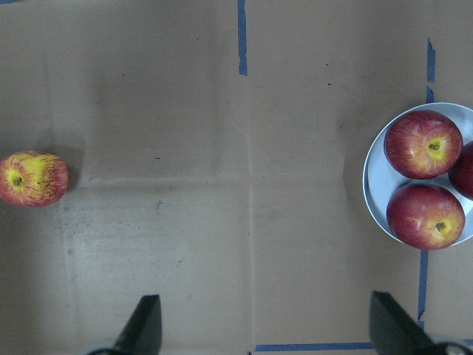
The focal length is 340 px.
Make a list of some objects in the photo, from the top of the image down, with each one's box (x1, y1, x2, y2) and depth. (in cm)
blue tape: [237, 0, 248, 76], 42.1 cm
blue tape: [427, 38, 435, 82], 42.4 cm
blue tape: [426, 86, 435, 104], 43.0 cm
white bowl: [363, 103, 473, 245], 43.8 cm
red apple: [384, 110, 463, 179], 37.1 cm
red apple: [0, 151, 68, 206], 38.8 cm
red apple: [387, 184, 466, 249], 38.7 cm
blue tape: [417, 250, 429, 329], 45.8 cm

